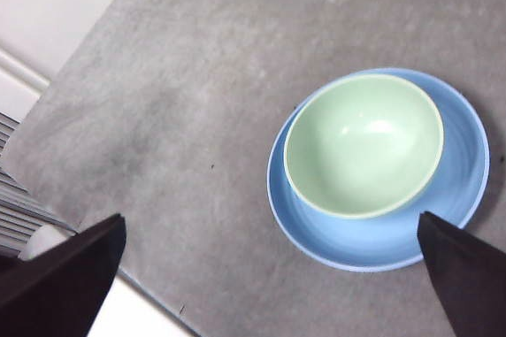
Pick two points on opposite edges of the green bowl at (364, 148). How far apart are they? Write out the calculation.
True size ≈ 13.4 cm
Edge pixels: (285, 146), (442, 146)
Size in the image = 442 - 285 = 157 px
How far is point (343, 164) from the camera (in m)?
0.393
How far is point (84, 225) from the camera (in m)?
0.530
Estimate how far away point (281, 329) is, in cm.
34.9
